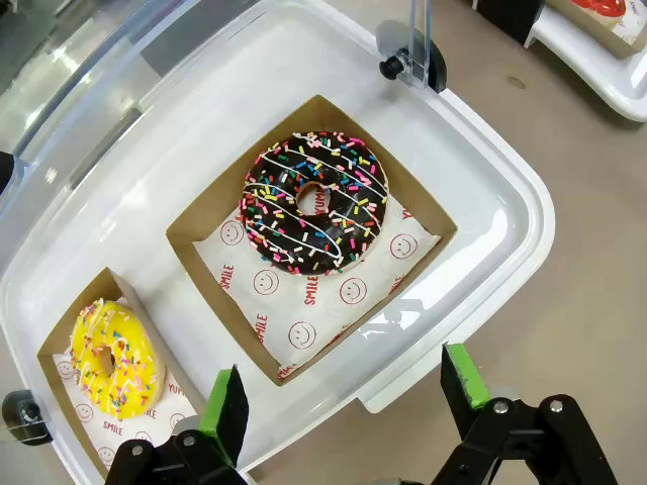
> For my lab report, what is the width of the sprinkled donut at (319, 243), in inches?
around 3.6 in
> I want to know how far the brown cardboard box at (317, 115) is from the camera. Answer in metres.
around 0.243 m
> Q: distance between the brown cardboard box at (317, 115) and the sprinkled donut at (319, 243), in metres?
around 0.096 m
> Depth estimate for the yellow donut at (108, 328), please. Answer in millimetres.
around 232 mm
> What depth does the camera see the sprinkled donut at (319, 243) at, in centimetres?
around 20.7 cm
